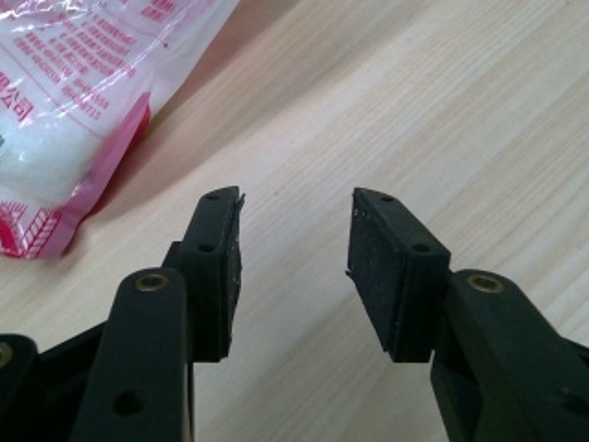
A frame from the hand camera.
Which is the more distant of the surface at (46, 118) and the surface at (466, 61)? -> The surface at (466, 61).
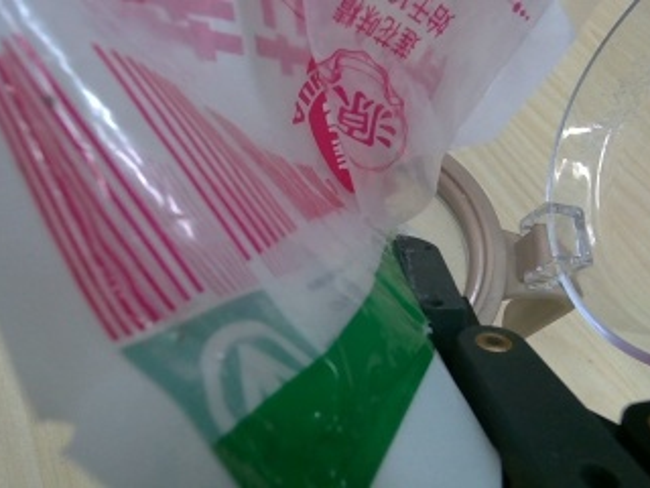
Which is the more distant of the surface at (648, 291) and the surface at (604, 21)? -> The surface at (604, 21).
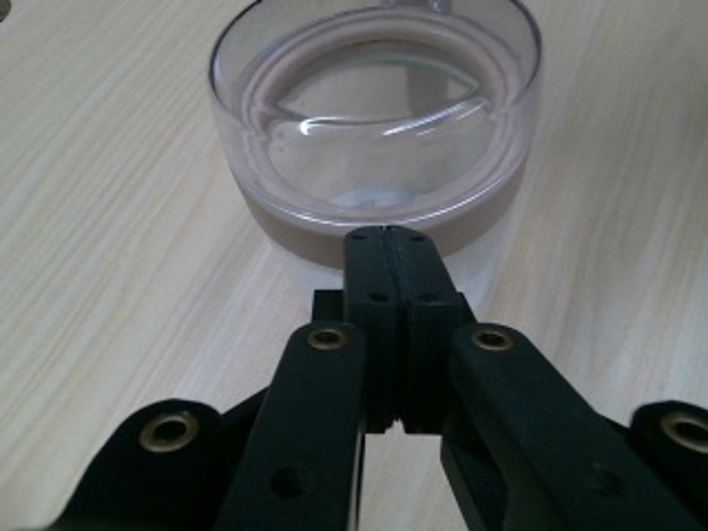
Which is the more distant of the surface at (613, 96) and the surface at (125, 405)? -> The surface at (613, 96).
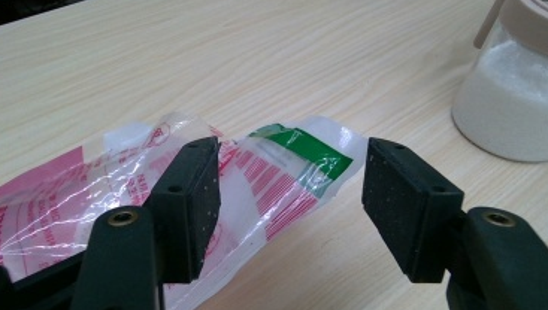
Which is the more distant of the surface at (111, 60) and the surface at (487, 58)? -> The surface at (111, 60).
